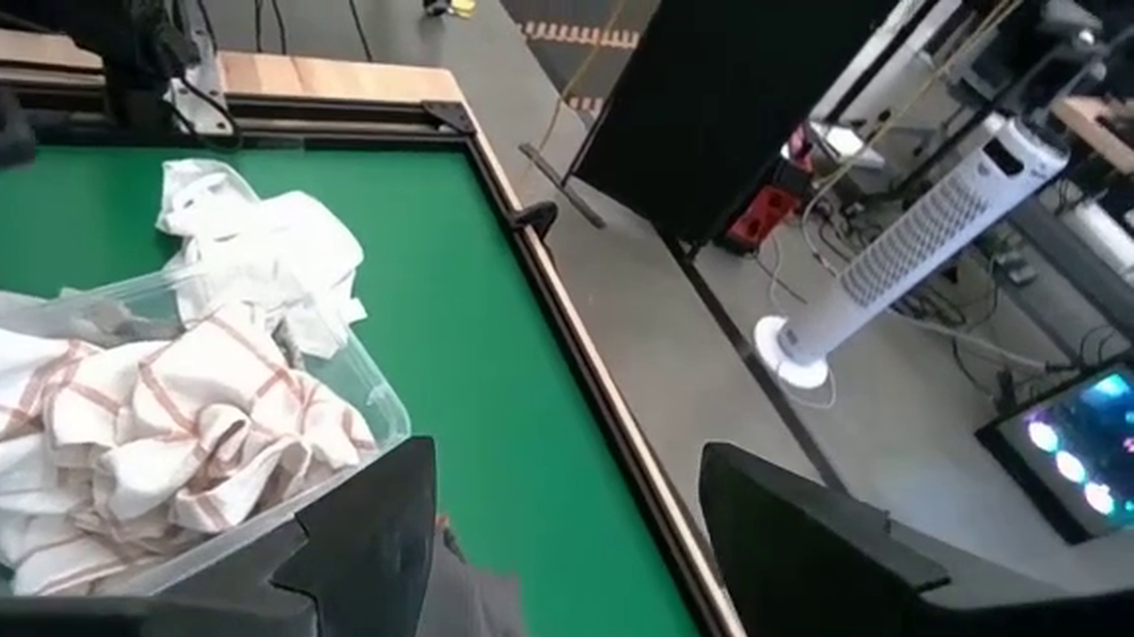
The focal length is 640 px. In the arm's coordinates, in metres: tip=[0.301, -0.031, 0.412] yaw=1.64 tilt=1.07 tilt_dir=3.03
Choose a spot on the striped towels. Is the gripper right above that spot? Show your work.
Striped towels: pixel (136, 451)
Spot straight below the gripper: below the image
Offset right in the image ≈ -0.143 m
Offset up in the image ≈ 0.124 m
Image right, in the arm's axes = (cos(yaw), sin(yaw)) = (cos(1.64), sin(1.64)) = (-0.069, 0.998)
Image up, in the arm's axes = (-sin(yaw), cos(yaw)) = (-0.998, -0.069)
Move = offset right · image right + offset up · image up = -0.143 · (-0.069, 0.998) + 0.124 · (-0.998, -0.069) = (-0.114, -0.151) m
Goal = tip + move = (0.301, -0.031) + (-0.114, -0.151) = (0.187, -0.182) m
Length of the move = √((-0.114)² + (-0.151)²) = 0.189 m
Lined up (within 0.02 m)? 0.189 ≥ 0.02, so no
